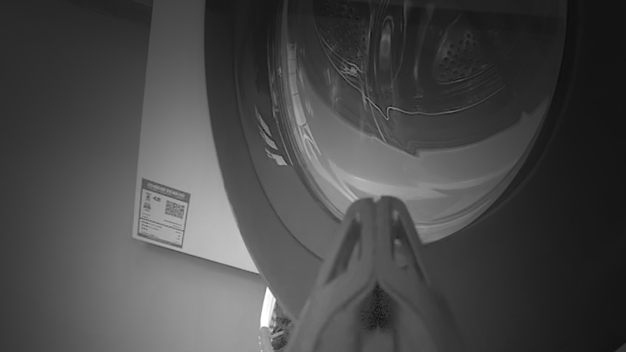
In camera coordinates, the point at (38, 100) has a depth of 98.0 centimeters.
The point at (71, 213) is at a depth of 77.5 centimeters.
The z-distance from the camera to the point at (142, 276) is 71.3 centimeters.
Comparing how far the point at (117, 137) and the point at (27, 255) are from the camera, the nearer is the point at (27, 255).
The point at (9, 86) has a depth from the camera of 99.7 centimeters.
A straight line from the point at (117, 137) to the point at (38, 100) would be 18.6 centimeters long.
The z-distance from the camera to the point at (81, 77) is 109.0 centimeters.
